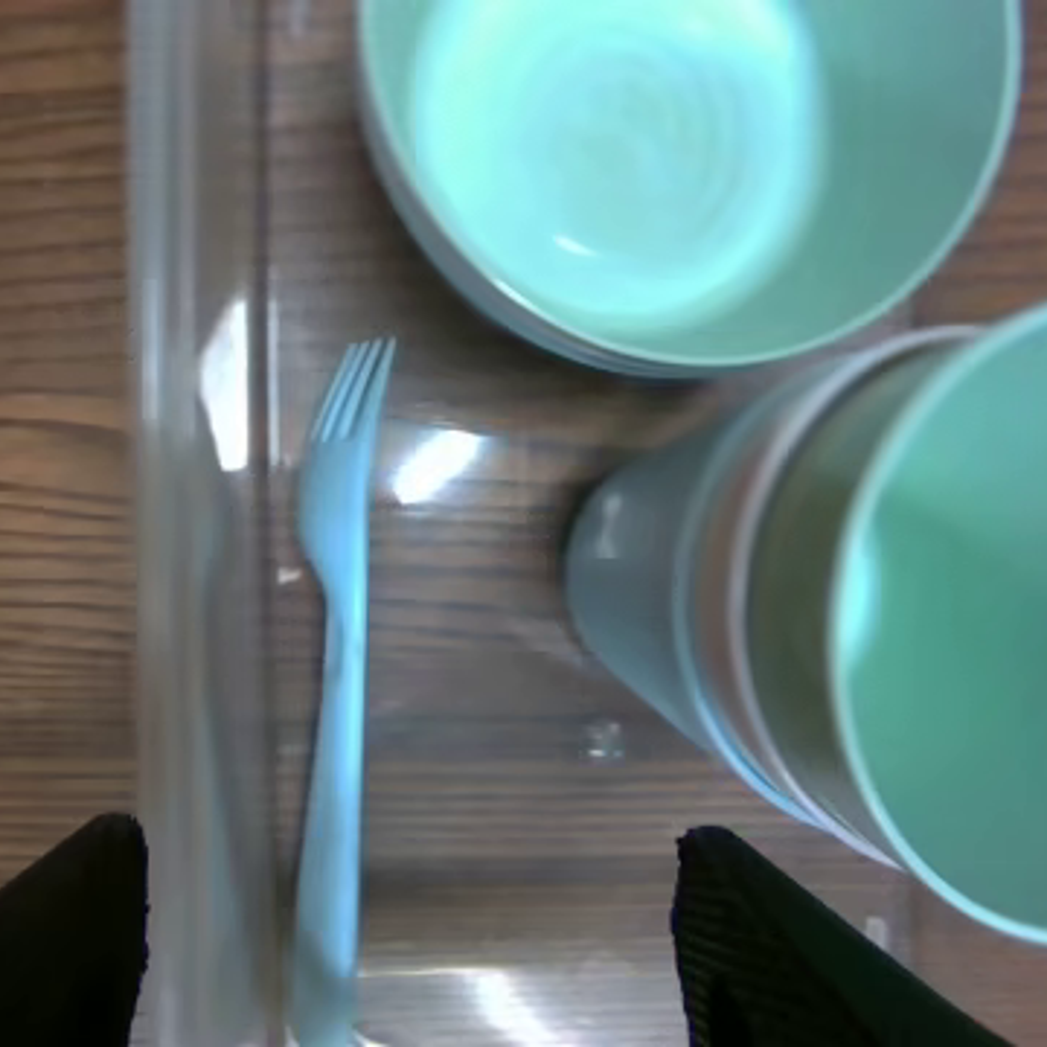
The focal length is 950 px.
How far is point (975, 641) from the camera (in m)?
0.165
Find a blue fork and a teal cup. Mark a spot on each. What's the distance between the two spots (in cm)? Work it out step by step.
Blue fork: pixel (341, 440), depth ≈ 22.0 cm
Teal cup: pixel (690, 173), depth ≈ 20.6 cm
Gap in the image plane ≈ 9.6 cm
Depth gap = 22.0 - 20.6 = 1.4 cm
Total distance = sqrt(gap in the image plane^2 + depth gap^2) = sqrt(9.6^2 + 1.4^2) = 9.7 cm
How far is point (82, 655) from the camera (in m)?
0.215
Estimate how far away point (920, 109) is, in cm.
18.4
